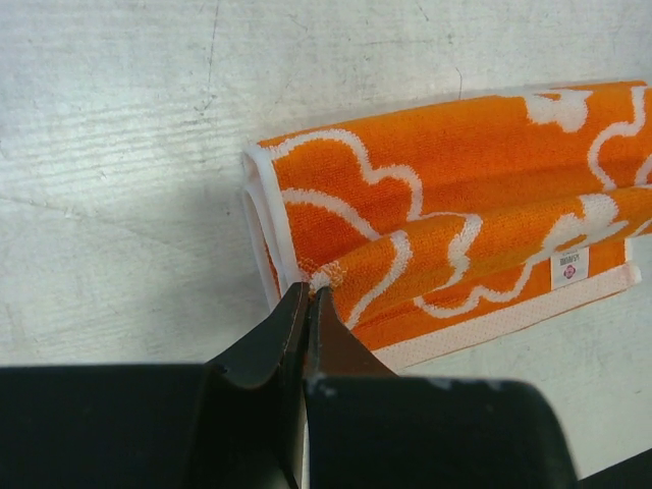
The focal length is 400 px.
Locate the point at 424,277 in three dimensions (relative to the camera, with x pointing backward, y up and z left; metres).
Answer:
(-0.168, -0.012, -0.042)

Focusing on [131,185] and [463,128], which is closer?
[131,185]

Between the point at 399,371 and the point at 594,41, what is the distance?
0.759 feet

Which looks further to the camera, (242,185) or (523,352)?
(523,352)

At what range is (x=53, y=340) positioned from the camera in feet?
0.581

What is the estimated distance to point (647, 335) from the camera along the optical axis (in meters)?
0.297

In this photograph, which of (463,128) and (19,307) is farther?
(463,128)

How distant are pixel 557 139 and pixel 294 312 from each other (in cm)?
18.5

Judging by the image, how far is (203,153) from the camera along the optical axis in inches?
7.25

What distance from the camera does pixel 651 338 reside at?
29.9 cm

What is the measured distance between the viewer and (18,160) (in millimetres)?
163

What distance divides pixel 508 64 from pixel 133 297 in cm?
23.5

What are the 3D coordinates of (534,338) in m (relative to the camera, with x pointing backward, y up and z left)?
(-0.264, -0.059, -0.140)

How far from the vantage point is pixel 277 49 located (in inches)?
7.37

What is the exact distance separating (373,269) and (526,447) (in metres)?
0.126

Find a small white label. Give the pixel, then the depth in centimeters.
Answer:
[569, 267], 25.3 centimeters

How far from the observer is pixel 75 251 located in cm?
17.4

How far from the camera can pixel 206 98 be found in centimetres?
18.1
